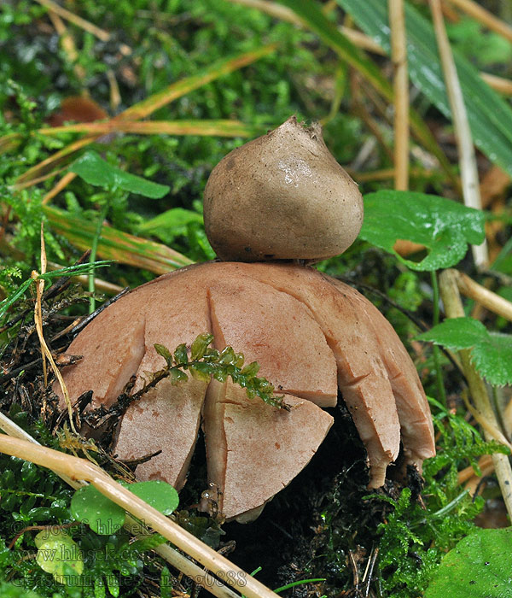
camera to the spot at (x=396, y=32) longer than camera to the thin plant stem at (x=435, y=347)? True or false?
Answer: true
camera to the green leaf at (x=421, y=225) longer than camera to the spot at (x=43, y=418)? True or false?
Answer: true
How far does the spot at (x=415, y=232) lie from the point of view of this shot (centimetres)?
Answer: 14.4 centimetres
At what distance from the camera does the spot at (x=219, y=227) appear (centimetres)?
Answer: 12.0 centimetres
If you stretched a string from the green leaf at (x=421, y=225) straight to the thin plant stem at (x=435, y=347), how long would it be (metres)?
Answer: 0.019 metres
